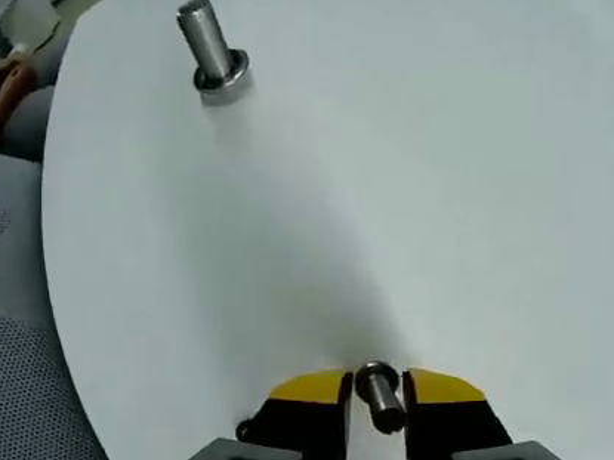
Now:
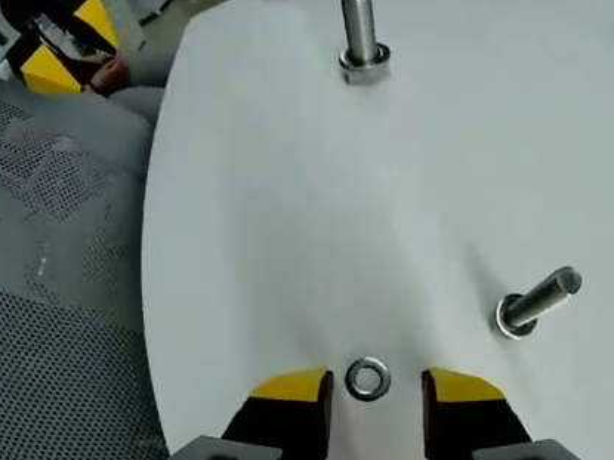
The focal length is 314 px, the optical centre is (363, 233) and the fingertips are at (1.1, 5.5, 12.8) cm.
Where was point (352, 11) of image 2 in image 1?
[194, 27]
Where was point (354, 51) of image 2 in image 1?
[206, 68]
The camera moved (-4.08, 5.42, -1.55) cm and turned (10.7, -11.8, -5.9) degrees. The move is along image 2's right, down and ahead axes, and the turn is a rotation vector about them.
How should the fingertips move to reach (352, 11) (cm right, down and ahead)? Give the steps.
In image 1: (194, 27)
Lens distortion: significant, but it mostly cancels in the depth
Corrected for the turn = (194, 27) rotated by (-10.7, 11.8, 5.9) degrees = (297, 103)
Parallax in y = 103 − 11 = 92 px
Pixels from centre = 103 − 233 = -130 px
Depth = (focal length × move down − pixels from centre × move ahead) / parallax = (314 × 5.42 − (-130) × (-1.55)) / 92 = (1701.88 − 201.5) / 92 = 1500.38 / 92 = 16.3 cm
Right of the camera ≈ -0.7 cm
Down from the camera ≈ -14.2 cm
Offset = (right, down, depth) − fingertips = (-0.7, -14.2, 16.3) − (1.1, 5.5, 12.8) = (-1.8, -19.7, 3.5) cm
Between the fingers? no
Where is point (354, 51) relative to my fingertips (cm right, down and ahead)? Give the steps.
In image 1: (206, 68)
Lens distortion: significant, but it mostly cancels in the depth
Corrected for the turn = (206, 68) rotated by (-10.7, 11.8, 5.9) degrees = (301, 135)
Parallax in y = 135 − 51 = 84 px
Pixels from centre = 135 − 233 = -98 px
Depth = (focal length × move down − pixels from centre × move ahead) / parallax = (314 × 5.42 − (-98) × (-1.55)) / 84 = (1701.88 − 151.9) / 84 = 1549.98 / 84 = 18.5 cm
Right of the camera ≈ -0.6 cm
Down from the camera ≈ -12.3 cm
Offset = (right, down, depth) − fingertips = (-0.6, -12.3, 18.5) − (1.1, 5.5, 12.8) = (-1.7, -17.8, 5.7) cm
Between the fingers? no
